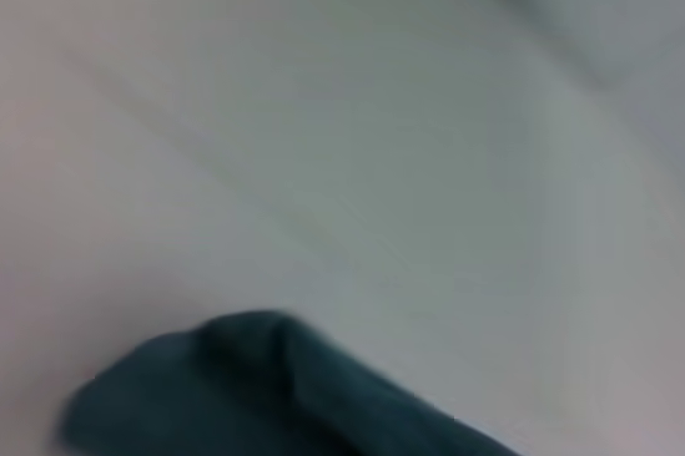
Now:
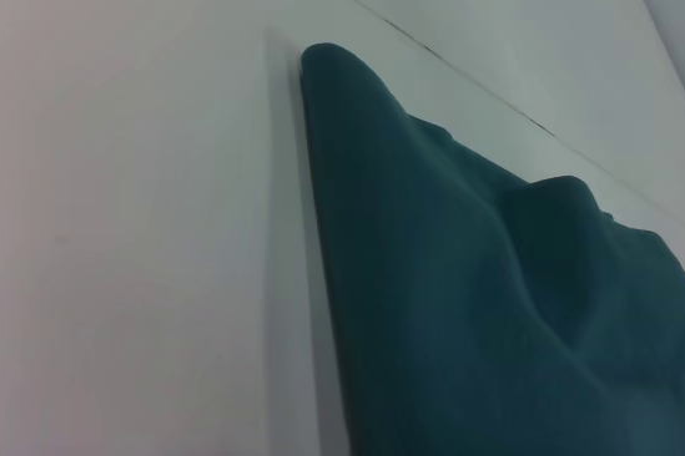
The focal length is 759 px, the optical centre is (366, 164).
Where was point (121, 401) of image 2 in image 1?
out of view
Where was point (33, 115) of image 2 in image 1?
out of view
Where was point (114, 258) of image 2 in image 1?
out of view
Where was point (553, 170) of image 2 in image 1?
out of view
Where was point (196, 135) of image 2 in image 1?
out of view
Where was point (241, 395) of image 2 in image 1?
out of view
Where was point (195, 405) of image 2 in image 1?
out of view
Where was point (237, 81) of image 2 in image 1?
out of view
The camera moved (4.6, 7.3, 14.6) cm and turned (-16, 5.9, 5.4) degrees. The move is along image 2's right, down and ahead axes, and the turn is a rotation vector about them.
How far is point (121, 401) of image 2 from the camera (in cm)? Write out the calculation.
Match in image 1: out of view, so can't triangulate
Depth ~ 17.5 cm
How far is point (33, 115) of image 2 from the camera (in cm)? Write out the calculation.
Match in image 1: out of view, so can't triangulate
Depth ~ 19.5 cm
